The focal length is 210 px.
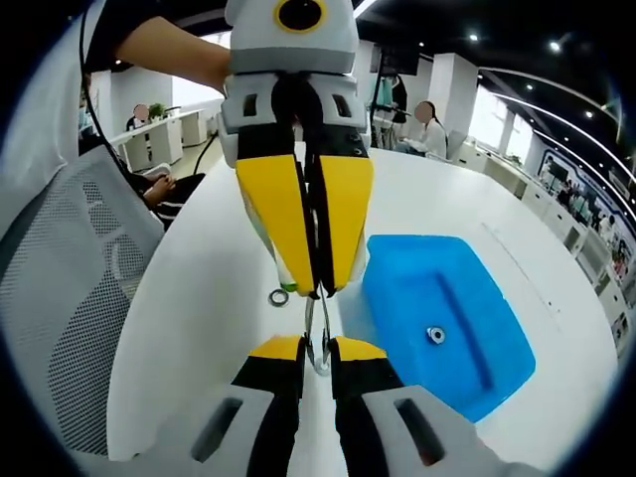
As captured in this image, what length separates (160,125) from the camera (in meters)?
2.023

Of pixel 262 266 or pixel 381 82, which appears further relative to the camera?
pixel 381 82

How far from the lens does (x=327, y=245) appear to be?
75 millimetres

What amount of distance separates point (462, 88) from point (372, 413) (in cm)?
463.9

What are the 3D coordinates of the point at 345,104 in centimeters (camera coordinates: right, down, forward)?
(1.3, -7.3, 9.3)

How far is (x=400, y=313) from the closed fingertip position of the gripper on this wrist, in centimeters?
5.2

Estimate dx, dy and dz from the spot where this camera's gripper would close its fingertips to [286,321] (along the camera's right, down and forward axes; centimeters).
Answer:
(-3.2, 0.4, 4.0)

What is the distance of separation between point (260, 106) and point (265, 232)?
6.3 centimetres

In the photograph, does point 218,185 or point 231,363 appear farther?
point 218,185

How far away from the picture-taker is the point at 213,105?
3.150 meters

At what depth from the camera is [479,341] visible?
0.145m

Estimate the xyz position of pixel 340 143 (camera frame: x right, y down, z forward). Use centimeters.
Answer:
(0.9, -4.3, 8.4)

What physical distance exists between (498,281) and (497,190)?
67.0 centimetres

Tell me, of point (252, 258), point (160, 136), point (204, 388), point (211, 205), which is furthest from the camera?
point (160, 136)

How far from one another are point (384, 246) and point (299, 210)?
0.412 feet

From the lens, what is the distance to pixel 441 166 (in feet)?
2.155

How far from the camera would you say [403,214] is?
1.072 ft

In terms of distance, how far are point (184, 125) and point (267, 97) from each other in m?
4.218

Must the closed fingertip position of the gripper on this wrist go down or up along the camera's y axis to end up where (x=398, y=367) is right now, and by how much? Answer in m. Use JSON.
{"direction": "down", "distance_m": 0.025}

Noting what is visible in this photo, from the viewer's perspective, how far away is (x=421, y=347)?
0.492 ft

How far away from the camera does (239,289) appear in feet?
0.606

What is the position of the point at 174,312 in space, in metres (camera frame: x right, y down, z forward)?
(-0.133, 0.064, 0.151)

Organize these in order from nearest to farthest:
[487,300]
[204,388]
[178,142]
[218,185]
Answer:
[204,388] → [487,300] → [218,185] → [178,142]

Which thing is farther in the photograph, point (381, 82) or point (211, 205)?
point (381, 82)

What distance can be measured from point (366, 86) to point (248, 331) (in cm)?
433.4

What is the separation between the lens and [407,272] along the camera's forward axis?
8.25 inches

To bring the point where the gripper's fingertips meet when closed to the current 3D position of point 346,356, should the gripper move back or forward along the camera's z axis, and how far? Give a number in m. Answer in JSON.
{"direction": "back", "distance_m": 0.043}
